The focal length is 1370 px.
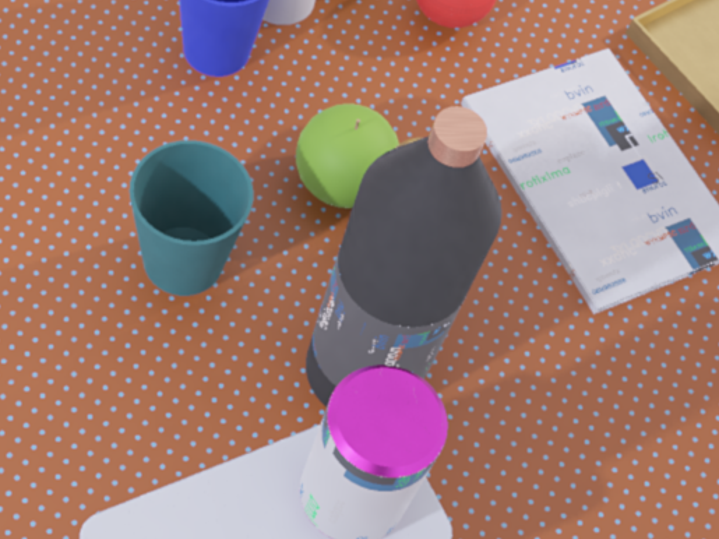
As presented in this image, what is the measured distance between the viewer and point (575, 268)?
109.5 centimetres

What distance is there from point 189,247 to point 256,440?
150 mm

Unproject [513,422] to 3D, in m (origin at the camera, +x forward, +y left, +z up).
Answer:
(1.029, -0.114, -0.114)

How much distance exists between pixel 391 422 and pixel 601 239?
0.423 meters

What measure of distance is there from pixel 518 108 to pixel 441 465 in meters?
0.330

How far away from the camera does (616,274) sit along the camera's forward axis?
109.9 centimetres

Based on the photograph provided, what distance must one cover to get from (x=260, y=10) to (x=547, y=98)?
0.264 m

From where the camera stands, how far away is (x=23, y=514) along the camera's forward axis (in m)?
0.929

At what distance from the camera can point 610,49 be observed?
4.023 feet

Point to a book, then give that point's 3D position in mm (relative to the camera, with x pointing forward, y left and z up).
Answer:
(603, 180), at (1142, -200, 73)

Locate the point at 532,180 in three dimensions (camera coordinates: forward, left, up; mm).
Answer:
(1130, -141, 72)

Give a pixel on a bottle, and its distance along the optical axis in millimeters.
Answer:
(406, 254), 806 millimeters

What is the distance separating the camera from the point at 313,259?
3.508 ft

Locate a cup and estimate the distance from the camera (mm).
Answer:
(189, 210), 1042 mm

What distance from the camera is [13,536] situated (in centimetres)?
92.1

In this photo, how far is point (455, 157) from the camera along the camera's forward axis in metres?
0.762

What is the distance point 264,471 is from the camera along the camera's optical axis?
846mm
